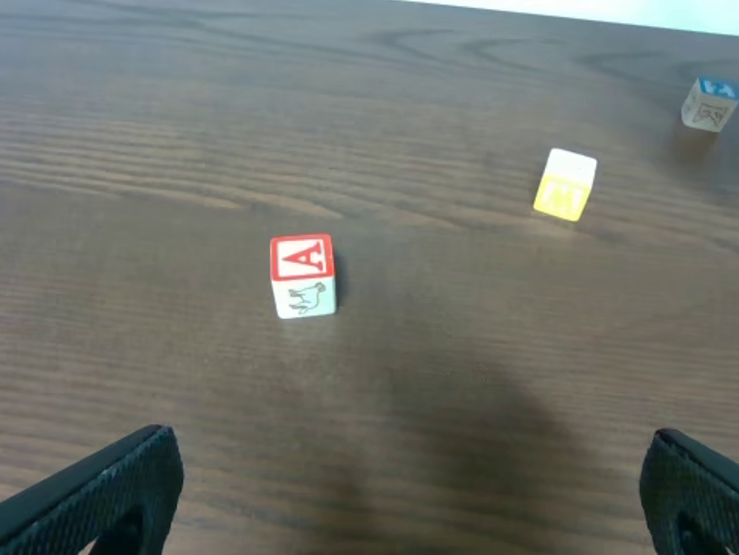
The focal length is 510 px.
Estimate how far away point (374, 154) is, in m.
0.357
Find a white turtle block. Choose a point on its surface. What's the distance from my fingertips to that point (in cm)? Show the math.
Where the fingertips would meet: pixel (402, 454), depth ≈ 9.5 cm
White turtle block: pixel (711, 98), depth ≈ 39.6 cm
Ahead = object depth − fingertip depth = 39.6 − 9.5 = 30.1 cm
Right of the fingertips ≈ 24.3 cm
Down from the fingertips ≈ -17.4 cm
Distance = √(ahead² + right² + down²) = √(30.1² + 24.3² + (-17.4)²) = 42.4 cm
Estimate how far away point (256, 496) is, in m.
0.203
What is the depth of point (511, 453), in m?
0.223
